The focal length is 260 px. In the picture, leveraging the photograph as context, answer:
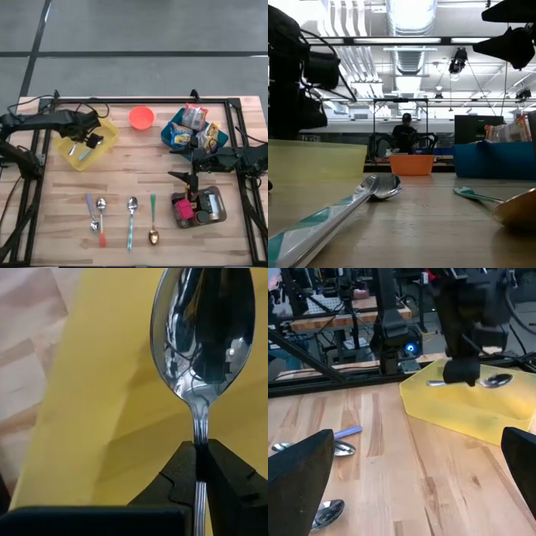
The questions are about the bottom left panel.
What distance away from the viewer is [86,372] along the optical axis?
17.2cm

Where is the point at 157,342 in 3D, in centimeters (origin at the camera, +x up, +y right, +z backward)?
(2.2, 0.9, -9.7)

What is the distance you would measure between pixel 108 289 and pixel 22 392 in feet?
0.30

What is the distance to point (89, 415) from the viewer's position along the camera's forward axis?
17.4 centimetres

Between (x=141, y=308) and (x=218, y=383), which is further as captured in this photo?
(x=141, y=308)

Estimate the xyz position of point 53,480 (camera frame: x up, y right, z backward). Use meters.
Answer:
(-0.055, -0.055, -0.187)

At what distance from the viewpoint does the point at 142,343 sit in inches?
6.18

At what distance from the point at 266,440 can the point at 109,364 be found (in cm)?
10.6

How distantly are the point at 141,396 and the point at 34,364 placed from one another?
0.262ft

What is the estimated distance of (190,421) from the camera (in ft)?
0.50

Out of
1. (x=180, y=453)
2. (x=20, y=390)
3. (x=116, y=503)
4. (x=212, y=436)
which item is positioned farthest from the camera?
(x=20, y=390)

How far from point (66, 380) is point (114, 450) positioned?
56 millimetres

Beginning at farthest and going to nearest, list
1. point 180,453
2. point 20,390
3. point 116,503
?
point 20,390 → point 116,503 → point 180,453

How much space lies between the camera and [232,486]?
6.2cm

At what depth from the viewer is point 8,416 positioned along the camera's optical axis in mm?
196

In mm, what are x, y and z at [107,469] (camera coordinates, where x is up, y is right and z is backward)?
(-45, -17, -172)

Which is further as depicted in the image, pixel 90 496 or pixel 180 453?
pixel 90 496

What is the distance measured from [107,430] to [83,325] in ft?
0.23

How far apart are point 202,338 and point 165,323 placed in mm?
15

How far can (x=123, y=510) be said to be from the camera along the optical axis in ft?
0.12

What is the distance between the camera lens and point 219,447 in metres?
0.09

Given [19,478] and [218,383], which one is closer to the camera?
[218,383]

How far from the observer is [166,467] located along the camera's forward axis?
7.7cm
